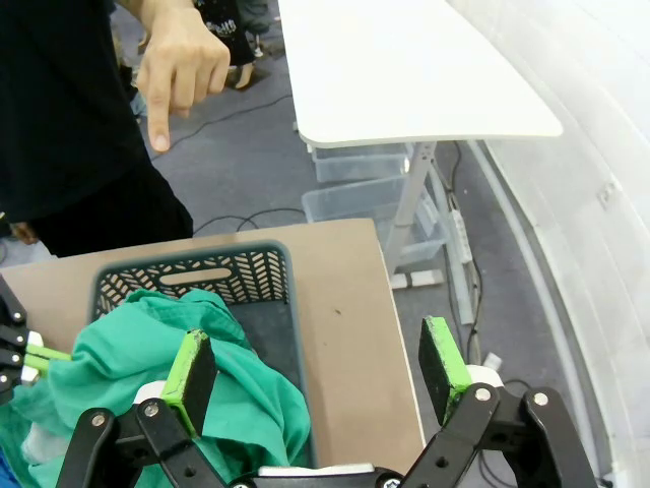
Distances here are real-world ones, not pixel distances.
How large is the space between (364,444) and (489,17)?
1978 mm

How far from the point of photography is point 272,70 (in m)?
2.29

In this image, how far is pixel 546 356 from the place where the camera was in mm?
1320

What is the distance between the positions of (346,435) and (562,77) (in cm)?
148.5

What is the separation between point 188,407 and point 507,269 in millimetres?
1662

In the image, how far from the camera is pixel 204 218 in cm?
166.2

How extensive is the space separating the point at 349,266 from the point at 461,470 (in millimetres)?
431

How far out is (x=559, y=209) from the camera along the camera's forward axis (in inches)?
52.57

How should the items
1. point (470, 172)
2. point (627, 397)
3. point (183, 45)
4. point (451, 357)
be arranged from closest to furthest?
point (451, 357) → point (183, 45) → point (627, 397) → point (470, 172)

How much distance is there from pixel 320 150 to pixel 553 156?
1.08 metres

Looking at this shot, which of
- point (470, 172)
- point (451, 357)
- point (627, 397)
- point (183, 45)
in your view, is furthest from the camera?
point (470, 172)

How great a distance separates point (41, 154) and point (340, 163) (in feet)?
4.54

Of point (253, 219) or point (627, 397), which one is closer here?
point (627, 397)

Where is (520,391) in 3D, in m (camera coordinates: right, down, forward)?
(0.772, 0.546, 1.252)

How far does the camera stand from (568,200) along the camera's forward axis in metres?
1.26

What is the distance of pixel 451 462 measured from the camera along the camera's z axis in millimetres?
71

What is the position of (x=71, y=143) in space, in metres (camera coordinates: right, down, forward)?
(-0.443, -0.192, 0.518)

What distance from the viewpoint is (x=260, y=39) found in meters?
2.51

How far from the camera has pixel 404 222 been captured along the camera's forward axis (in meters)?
1.06

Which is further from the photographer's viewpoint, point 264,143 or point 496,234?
point 264,143

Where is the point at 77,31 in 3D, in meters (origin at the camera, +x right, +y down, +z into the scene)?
(-0.396, -0.356, 0.415)

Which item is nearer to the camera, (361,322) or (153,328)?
(153,328)

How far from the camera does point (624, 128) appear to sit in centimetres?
88.3
